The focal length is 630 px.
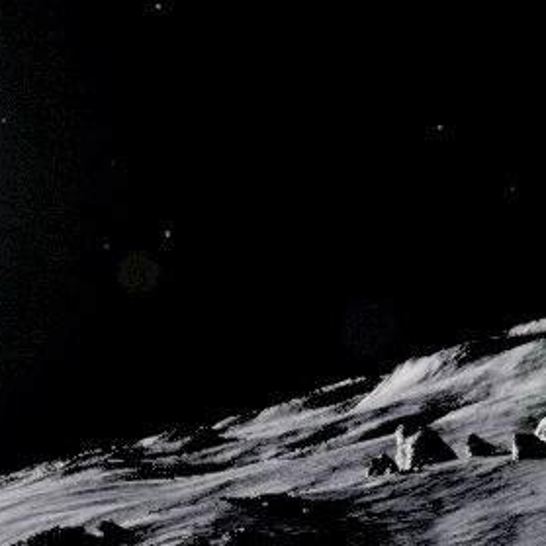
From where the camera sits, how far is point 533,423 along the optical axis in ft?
259

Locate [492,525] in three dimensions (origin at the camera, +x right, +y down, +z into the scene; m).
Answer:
(7.79, 9.23, 22.56)

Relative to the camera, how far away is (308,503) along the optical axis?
3077 centimetres

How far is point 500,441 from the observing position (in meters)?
72.0

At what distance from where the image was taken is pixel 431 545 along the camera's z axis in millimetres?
21818

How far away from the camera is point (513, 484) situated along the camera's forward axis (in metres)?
27.7

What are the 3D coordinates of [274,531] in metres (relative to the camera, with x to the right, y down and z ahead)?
(0.01, 10.86, 25.41)

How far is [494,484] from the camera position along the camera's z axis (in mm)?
28382

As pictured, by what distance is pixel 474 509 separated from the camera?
82.0ft

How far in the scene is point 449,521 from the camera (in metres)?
24.1

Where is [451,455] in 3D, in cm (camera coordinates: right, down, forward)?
(1638, 1741, 5863)

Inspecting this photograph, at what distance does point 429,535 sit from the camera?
22.9 metres

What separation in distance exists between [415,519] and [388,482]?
9.02m
